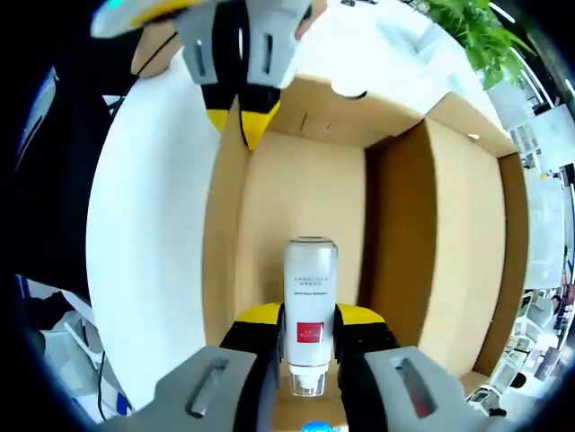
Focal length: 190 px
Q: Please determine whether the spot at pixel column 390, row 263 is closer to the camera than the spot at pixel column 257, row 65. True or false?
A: false
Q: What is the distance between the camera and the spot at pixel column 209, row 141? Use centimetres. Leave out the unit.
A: 18.5
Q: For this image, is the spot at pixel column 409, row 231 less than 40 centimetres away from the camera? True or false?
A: true
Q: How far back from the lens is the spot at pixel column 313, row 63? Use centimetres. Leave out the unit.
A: 10.2
